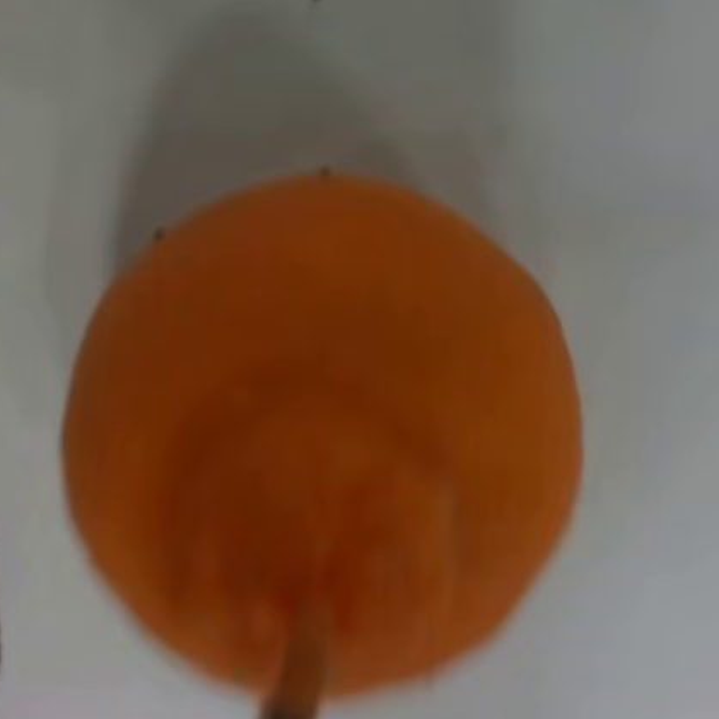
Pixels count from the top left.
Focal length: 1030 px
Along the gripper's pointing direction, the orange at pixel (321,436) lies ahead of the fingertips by 0.024m.
